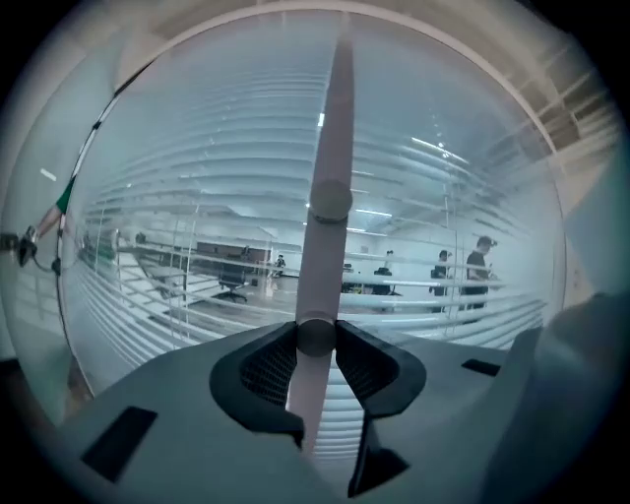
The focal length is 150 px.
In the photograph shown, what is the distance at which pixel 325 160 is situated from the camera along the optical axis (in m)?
0.12

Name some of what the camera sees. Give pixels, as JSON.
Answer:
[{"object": "pale tilt wand", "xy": [331, 147]}]
